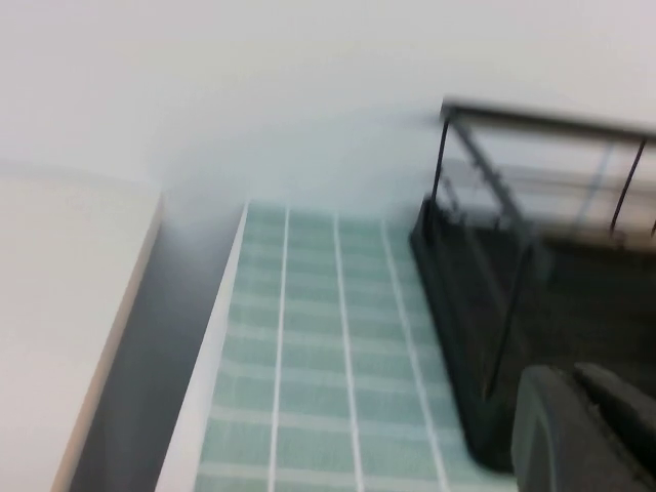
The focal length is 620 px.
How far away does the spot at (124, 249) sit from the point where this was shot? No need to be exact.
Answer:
Maybe 55 centimeters.
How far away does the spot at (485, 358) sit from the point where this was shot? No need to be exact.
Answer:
Maybe 42 centimeters.
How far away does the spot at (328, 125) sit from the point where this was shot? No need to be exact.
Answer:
Maybe 63 centimeters.
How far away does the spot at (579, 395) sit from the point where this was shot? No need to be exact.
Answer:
Maybe 10 centimeters.
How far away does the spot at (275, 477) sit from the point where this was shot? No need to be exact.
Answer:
Maybe 36 centimeters.
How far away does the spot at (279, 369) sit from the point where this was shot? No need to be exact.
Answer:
Maybe 44 centimeters.
